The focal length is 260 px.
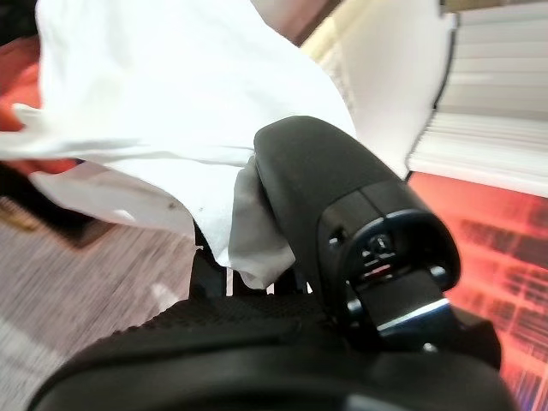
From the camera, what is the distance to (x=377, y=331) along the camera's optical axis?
0.160ft

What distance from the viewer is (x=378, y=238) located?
0.164 feet

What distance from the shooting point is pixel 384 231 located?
0.162ft

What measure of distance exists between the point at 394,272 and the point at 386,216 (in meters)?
0.015

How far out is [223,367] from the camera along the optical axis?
45 millimetres

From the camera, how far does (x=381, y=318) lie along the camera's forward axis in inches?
1.93

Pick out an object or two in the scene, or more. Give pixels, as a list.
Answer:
- white cloth [163,77]

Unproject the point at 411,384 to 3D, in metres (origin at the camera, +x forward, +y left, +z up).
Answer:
(0.041, -0.022, -0.029)

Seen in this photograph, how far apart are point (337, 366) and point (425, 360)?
0.052 feet

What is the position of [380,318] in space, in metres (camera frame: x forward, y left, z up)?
(0.049, -0.021, -0.022)

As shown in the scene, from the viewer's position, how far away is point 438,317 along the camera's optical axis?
0.049 meters

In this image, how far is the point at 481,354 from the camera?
51mm

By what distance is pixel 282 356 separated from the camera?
4.6cm

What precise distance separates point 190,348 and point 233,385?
12 mm

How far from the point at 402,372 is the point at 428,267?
2.3 cm
